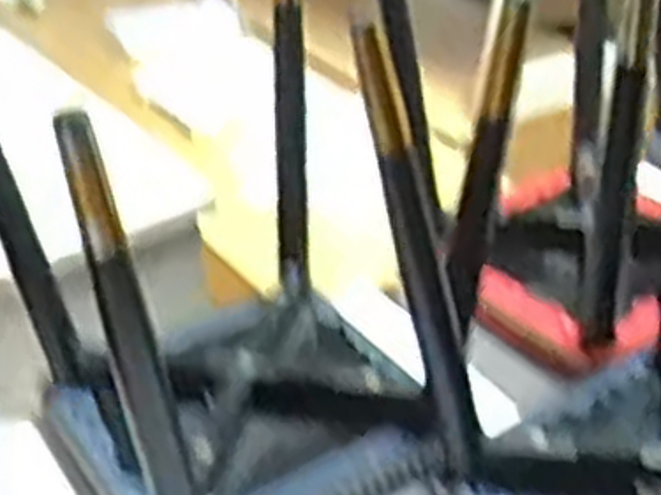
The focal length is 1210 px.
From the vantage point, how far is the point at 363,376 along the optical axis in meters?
1.05

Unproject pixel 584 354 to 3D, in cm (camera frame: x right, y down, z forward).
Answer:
(23.0, 9.7, 110.0)

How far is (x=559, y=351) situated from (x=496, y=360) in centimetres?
6.6

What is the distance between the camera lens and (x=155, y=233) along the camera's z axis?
1.21 metres

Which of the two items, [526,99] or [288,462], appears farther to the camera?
[526,99]

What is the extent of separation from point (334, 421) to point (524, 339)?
219 mm

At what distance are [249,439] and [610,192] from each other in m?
0.39

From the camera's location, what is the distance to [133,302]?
0.78 meters

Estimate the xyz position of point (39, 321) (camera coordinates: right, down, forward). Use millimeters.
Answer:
(-258, 65, 1076)

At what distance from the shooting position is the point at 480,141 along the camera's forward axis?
2.912 ft

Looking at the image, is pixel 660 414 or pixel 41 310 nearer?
pixel 660 414

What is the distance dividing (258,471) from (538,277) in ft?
1.09

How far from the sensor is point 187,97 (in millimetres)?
1815

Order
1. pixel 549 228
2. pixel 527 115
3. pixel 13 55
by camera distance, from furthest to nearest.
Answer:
1. pixel 527 115
2. pixel 13 55
3. pixel 549 228

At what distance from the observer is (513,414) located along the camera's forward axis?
43.43 inches

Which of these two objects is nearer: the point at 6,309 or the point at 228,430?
the point at 228,430

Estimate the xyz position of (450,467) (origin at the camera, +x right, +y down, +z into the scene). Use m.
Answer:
(0.096, 0.177, 0.976)

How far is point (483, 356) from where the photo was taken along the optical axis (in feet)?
3.80

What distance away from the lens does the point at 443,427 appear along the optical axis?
0.96 meters

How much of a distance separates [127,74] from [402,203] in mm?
1139

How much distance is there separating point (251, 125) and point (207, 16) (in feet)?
1.72

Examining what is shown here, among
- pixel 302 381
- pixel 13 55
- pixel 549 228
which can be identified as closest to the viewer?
pixel 302 381

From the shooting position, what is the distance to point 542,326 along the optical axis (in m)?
1.14
